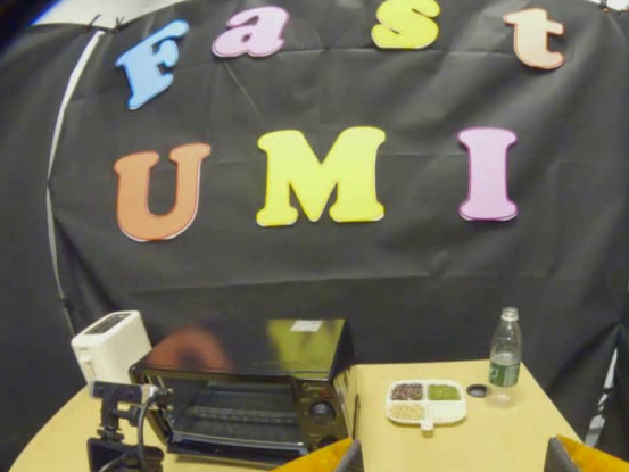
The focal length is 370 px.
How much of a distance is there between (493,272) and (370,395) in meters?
0.508

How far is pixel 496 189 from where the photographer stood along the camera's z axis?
34.77 inches

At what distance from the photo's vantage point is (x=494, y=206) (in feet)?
2.897

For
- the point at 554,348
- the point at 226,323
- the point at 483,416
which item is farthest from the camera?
the point at 554,348

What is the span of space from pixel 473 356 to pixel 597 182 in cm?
69.2

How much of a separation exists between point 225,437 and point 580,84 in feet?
4.360

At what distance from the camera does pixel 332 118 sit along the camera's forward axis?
38.18 inches

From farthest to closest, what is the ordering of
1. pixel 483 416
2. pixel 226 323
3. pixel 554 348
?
pixel 554 348, pixel 226 323, pixel 483 416

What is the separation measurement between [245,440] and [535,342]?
82.9 cm

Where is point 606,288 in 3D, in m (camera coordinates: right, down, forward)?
(0.825, 0.142, 0.786)

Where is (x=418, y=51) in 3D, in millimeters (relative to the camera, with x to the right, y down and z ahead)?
(234, -630, 924)

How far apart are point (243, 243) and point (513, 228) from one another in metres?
0.733

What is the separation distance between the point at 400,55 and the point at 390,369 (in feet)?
3.150

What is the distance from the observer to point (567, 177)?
0.830 meters

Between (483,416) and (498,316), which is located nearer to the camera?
(483,416)

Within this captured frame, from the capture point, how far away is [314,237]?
3.201ft

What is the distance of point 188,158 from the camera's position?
99.5 cm

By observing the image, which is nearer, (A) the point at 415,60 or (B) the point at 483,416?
(B) the point at 483,416

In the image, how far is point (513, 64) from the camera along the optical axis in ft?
2.882

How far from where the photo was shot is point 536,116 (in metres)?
0.854

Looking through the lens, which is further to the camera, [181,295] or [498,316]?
[181,295]

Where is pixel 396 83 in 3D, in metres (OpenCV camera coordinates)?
(0.185, -0.497, 0.940)

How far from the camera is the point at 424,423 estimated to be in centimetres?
50.3
